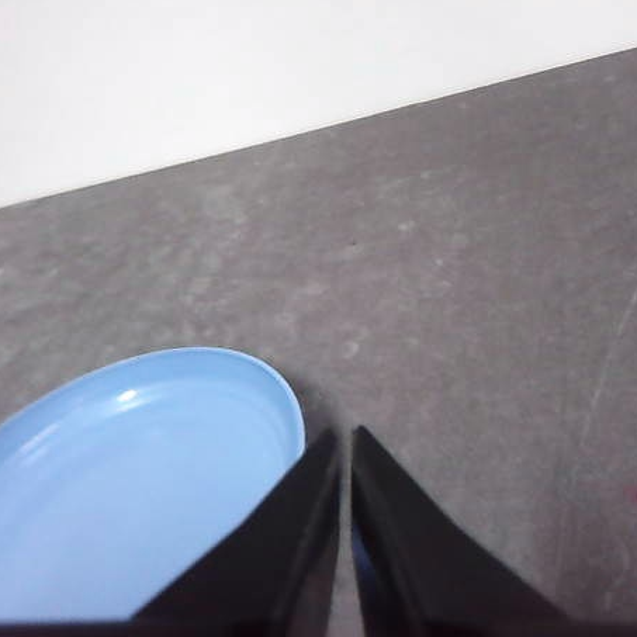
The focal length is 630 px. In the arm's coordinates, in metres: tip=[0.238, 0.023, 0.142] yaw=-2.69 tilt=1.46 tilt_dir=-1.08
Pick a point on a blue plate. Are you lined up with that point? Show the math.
Blue plate: pixel (92, 495)
Spot straight below the gripper: below the picture
Gap right in the picture ≈ -0.164 m
Gap up in the picture ≈ 0.136 m
Picture right, in the arm's axes = (cos(yaw), sin(yaw)) = (cos(-2.69), sin(-2.69)) = (-0.900, -0.436)
Picture up, in the arm's axes = (-sin(yaw), cos(yaw)) = (0.436, -0.900)
Move = gap right * picture right + gap up * picture up = -0.164 * (-0.900, -0.436) + 0.136 * (0.436, -0.900) = (0.207, -0.051) m
Goal = tip + move = (0.238, 0.023) + (0.207, -0.051) = (0.445, -0.028) m
Length of the move = sqrt(0.207^2 + (-0.051)^2) = 0.213 m
Lined up (within 0.02 m)? 0.213 >= 0.02, so no
